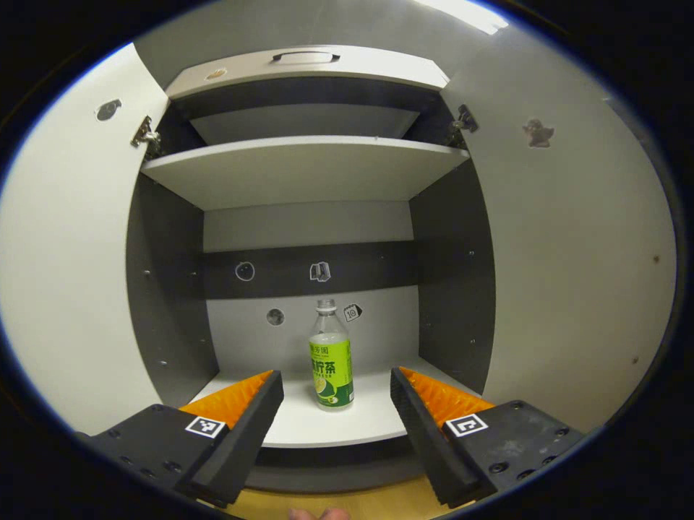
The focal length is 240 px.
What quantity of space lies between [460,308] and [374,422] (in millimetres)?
258

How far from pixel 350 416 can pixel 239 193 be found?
0.507 m

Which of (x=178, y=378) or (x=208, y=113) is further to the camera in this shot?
(x=208, y=113)

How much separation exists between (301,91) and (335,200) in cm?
29.6

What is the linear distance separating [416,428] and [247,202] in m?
0.526

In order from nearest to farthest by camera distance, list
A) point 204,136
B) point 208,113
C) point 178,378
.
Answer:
point 178,378
point 208,113
point 204,136

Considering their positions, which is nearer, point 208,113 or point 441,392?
point 441,392

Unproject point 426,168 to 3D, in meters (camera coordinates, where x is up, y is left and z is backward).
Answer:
(0.187, -0.146, -0.372)

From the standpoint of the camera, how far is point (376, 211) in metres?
0.551

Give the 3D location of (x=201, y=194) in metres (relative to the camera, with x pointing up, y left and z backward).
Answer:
(0.150, 0.287, -0.376)

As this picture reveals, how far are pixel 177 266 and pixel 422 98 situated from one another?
59.0cm

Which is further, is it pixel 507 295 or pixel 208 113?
pixel 208 113

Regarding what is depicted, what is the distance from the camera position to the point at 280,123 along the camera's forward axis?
41.1 centimetres

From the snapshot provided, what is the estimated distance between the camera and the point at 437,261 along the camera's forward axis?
44.4cm

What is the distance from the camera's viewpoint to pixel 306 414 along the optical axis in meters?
0.294

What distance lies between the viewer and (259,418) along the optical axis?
0.300ft

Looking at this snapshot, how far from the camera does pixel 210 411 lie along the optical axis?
0.252 feet

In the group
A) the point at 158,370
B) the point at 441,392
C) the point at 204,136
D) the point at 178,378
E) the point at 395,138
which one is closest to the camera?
the point at 441,392

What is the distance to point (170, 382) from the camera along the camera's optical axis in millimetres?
231

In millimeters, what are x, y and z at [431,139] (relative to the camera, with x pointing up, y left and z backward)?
(274, -173, -381)

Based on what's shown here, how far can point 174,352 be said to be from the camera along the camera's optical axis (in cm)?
27.6

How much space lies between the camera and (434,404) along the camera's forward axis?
9.3 centimetres

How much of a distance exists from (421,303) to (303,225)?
338 mm
